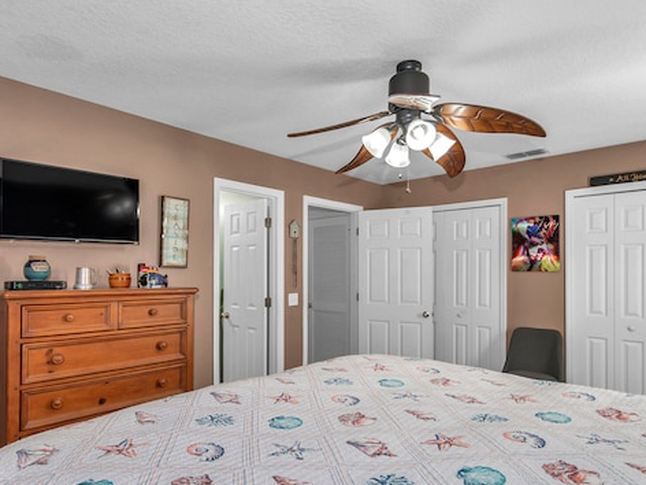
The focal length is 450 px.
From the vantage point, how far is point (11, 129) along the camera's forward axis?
8.35 ft

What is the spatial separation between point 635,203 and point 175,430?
3.82 m

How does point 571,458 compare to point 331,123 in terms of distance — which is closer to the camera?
point 571,458

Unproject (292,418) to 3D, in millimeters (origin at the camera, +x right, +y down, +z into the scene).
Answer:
(-116, 666, 1676)

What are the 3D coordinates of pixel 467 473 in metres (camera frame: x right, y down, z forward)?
(0.40, 0.64, 1.23)

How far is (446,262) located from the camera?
4.62m

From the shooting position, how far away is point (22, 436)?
84.9 inches

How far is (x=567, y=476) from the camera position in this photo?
1.21 meters

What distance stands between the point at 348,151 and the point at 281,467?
313cm

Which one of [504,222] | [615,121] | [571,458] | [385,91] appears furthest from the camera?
[504,222]

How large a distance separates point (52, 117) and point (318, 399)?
7.47 ft

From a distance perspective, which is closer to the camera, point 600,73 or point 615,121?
point 600,73

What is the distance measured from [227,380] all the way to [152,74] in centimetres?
298

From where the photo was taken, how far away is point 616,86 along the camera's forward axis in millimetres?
2624

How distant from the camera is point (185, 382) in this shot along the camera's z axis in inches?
112

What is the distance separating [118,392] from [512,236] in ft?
11.6

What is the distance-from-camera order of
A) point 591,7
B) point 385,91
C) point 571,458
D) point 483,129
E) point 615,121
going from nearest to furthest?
1. point 571,458
2. point 591,7
3. point 483,129
4. point 385,91
5. point 615,121

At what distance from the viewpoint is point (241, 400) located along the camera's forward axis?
187 centimetres

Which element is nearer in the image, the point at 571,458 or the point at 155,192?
the point at 571,458

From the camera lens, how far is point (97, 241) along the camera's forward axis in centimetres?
282

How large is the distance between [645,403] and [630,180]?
2.38m

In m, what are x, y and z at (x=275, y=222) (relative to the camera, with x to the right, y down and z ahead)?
(-0.43, -0.18, 4.13)

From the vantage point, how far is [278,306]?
4.12m
